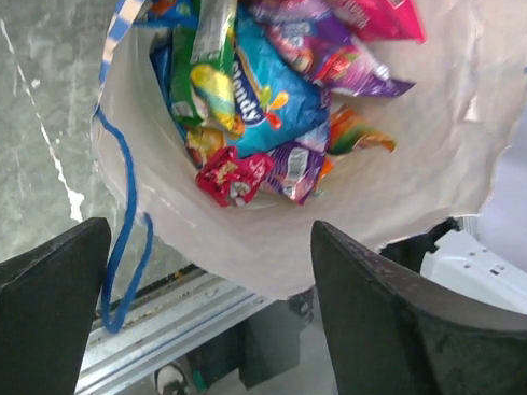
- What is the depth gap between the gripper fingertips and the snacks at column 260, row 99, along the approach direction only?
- The snacks at column 260, row 99 lies ahead of the gripper tips, along the gripper axis, by 22.1 centimetres.
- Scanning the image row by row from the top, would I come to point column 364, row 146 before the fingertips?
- Yes.
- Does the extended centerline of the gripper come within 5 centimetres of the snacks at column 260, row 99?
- no
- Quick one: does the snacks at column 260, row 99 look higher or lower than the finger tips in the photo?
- In the photo, the snacks at column 260, row 99 appears higher than the finger tips.
